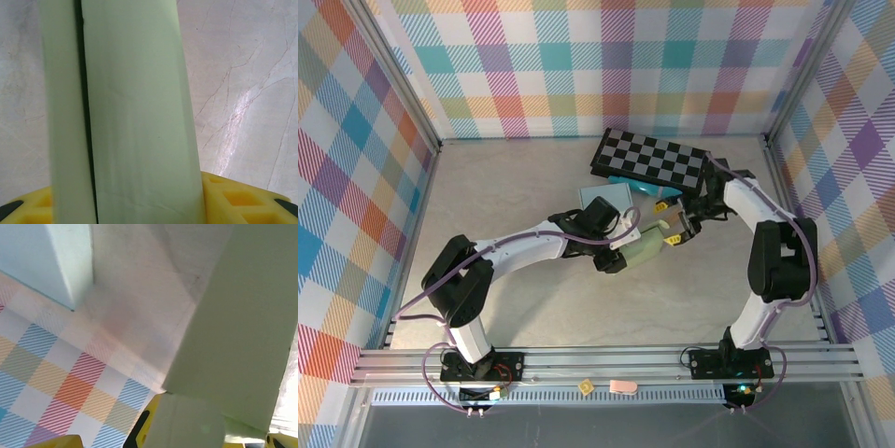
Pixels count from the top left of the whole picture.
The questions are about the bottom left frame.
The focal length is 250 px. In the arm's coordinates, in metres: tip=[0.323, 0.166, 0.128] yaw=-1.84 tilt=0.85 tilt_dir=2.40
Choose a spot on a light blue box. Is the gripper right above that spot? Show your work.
Light blue box: at (45, 237)
Where the gripper would land: (209, 368)
Offset right in the picture ≈ -0.134 m
Offset up in the picture ≈ -0.023 m (measured in the arm's xy plane; from this camera angle, the point appears above the landing spot)
Picture right, in the arm's axes = (cos(yaw), sin(yaw)) = (cos(-1.84), sin(-1.84)) = (-0.266, -0.964)
Picture up, in the arm's axes = (-sin(yaw), cos(yaw)) = (0.964, -0.266)
Move = offset right * picture right + offset up * picture up = -0.134 * (-0.266, -0.964) + (-0.023) * (0.964, -0.266) = (0.013, 0.135) m
New position = tip + move = (0.323, 0.166) + (0.013, 0.135) = (0.336, 0.301) m
Distance to move = sqrt(0.013^2 + 0.135^2) = 0.136 m
Lined up (within 0.02 m)? 0.136 >= 0.02, so no
